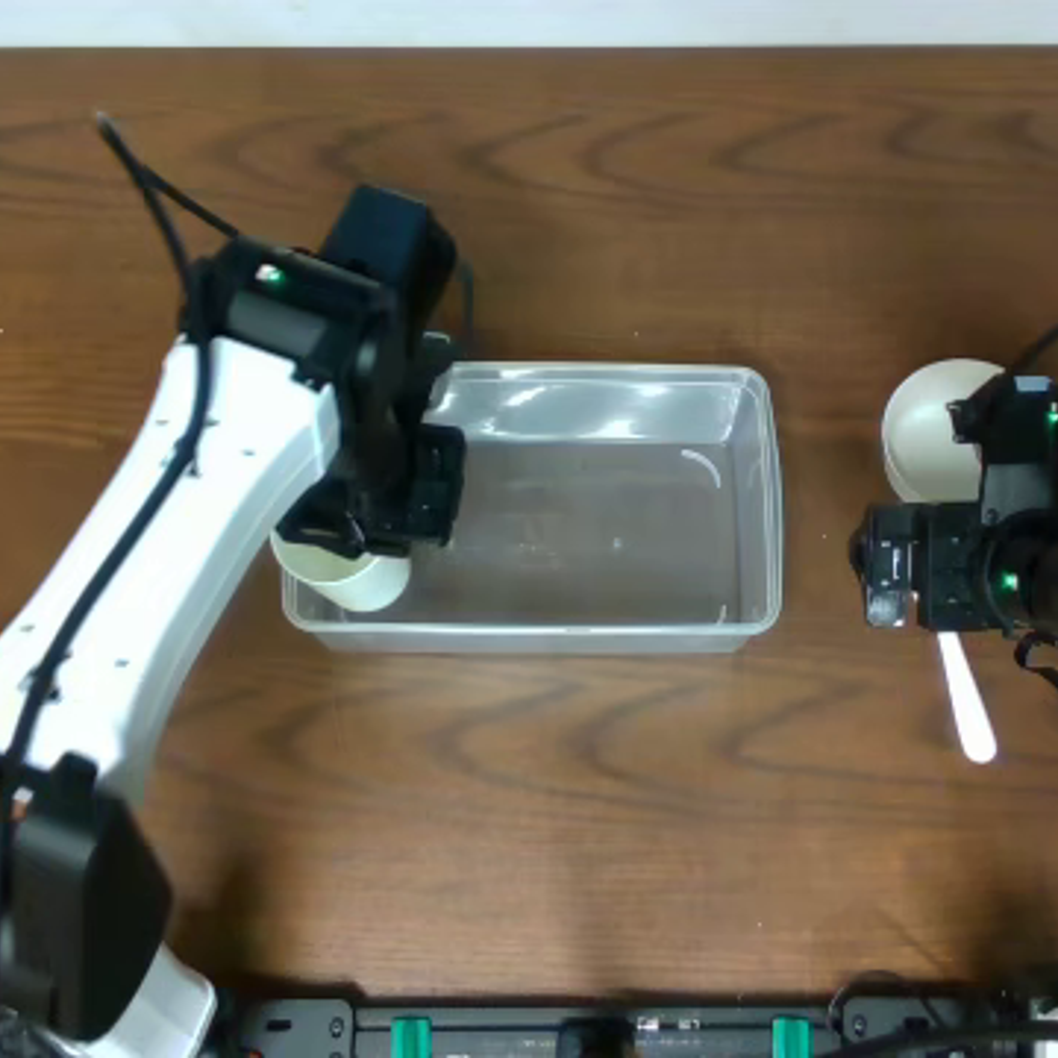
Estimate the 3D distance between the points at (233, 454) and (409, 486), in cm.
20.4
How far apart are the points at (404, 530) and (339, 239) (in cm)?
15.5
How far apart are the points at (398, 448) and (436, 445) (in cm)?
4.9
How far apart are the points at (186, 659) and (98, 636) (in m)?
0.045
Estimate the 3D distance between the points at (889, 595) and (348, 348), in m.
0.347
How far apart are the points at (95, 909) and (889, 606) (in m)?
0.452
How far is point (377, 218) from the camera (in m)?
0.608
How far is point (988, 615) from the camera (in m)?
0.702
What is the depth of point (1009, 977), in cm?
71.6
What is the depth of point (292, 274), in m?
0.533
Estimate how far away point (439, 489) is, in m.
0.691
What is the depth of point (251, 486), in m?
0.489
